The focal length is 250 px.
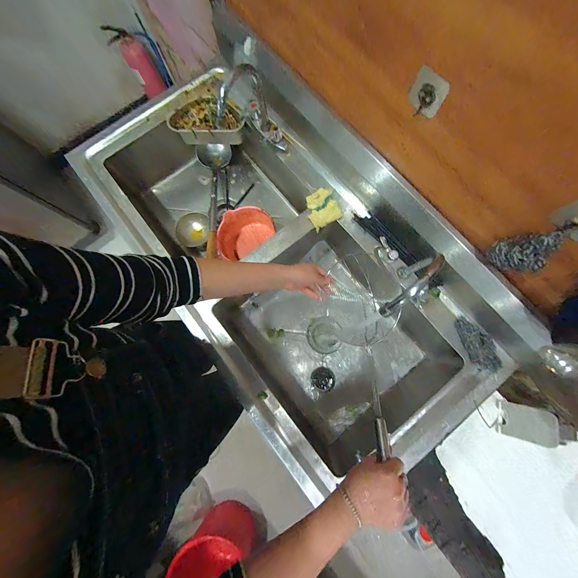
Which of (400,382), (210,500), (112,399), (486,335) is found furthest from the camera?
(210,500)

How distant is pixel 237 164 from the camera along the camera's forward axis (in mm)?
859

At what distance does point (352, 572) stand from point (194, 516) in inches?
31.68

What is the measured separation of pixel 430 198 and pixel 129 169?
2.883ft

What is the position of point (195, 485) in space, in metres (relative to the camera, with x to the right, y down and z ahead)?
(-0.445, 0.936, 1.171)

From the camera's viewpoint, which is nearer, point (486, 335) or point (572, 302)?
point (572, 302)

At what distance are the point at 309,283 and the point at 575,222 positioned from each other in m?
0.413

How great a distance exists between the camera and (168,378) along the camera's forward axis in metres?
0.540

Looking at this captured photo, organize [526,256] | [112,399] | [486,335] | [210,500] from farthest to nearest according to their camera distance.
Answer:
[210,500] → [486,335] → [112,399] → [526,256]

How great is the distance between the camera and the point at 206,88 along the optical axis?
2.343 ft

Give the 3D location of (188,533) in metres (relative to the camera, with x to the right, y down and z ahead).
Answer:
(-0.425, 1.037, 1.041)

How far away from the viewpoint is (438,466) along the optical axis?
53.2cm

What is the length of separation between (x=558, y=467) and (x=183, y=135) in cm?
120.7

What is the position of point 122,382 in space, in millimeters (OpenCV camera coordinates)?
(-338, 189, 497)

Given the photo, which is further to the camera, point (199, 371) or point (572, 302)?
point (199, 371)

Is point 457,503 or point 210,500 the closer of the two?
point 457,503

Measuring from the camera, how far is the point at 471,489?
528 millimetres

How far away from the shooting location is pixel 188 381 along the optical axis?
556 millimetres

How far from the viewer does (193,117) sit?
0.716m

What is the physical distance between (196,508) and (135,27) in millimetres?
2239

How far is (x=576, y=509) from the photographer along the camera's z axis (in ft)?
1.661

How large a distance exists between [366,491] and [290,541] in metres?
0.129

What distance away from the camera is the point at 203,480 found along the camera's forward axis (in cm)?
118.1
